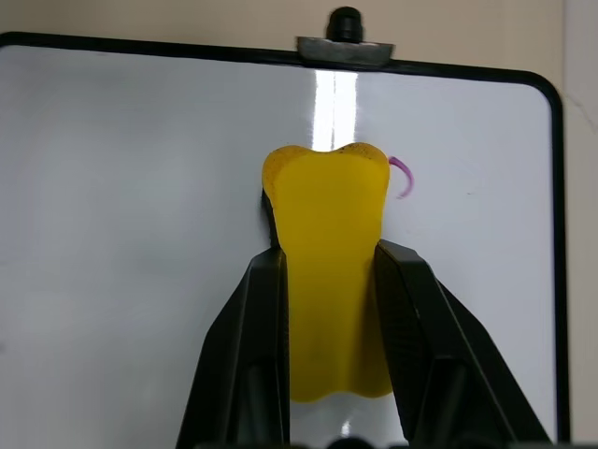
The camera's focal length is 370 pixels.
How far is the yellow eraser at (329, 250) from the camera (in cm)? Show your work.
True size ≈ 6.2 cm
Edges: (325, 152), (335, 392)
Size in pixels = √((335 - 325)² + (392 - 152)²) = 240 px
Distance from the camera = focal length × true size / size in pixels = 370 × 6.2 / 240 = 9.6 cm
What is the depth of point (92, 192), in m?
0.115
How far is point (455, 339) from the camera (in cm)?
6.4
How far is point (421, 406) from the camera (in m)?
0.067
